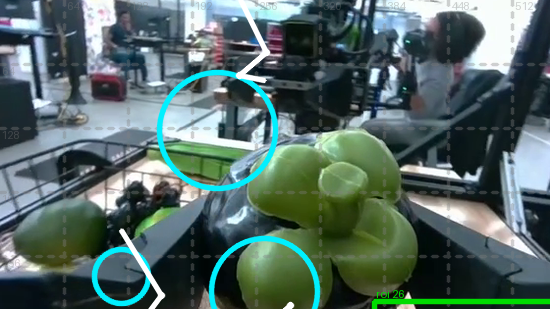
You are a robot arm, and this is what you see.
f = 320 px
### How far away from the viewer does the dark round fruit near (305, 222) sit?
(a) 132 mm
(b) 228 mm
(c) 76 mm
c

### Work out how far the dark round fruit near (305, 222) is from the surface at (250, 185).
17 mm.

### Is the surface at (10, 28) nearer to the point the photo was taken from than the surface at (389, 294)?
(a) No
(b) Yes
a

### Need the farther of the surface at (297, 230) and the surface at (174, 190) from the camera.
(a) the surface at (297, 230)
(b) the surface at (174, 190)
b

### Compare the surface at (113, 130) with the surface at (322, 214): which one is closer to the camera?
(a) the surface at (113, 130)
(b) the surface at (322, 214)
b

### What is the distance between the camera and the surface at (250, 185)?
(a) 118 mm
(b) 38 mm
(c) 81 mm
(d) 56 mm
c

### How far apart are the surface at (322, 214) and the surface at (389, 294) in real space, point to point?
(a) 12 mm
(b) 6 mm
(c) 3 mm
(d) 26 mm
d

